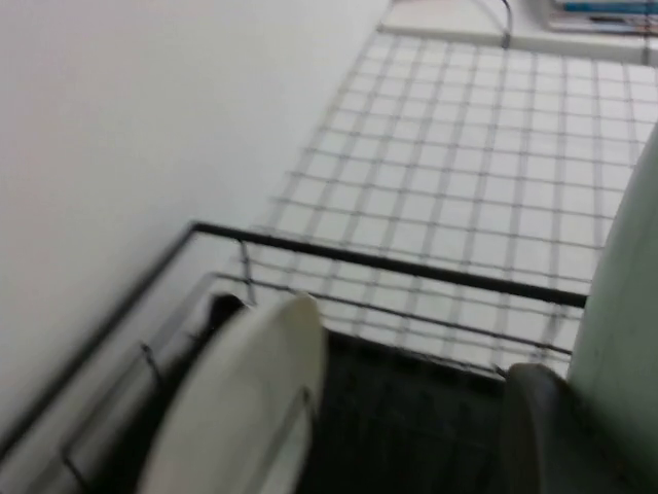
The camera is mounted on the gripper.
Depth of the spot at pixel column 586, row 386 from the viewer? Tell me briefly. Close to 9.5 centimetres.
What distance separates the spot at pixel column 536, row 294 from the camera? Answer in a sentence. It's 39.8 centimetres away.
Estimate how far from the lens the spot at pixel column 512, row 467 is. Tell me briefly. About 10.6 centimetres from the camera.
What's the depth to the spot at pixel column 539, row 378? Answer in a sentence. It's roughly 10.5 centimetres from the lens.
How far off is the spot at pixel column 115, row 463 from whoever took this picture? Answer in a sentence. Its depth is about 42.9 centimetres.
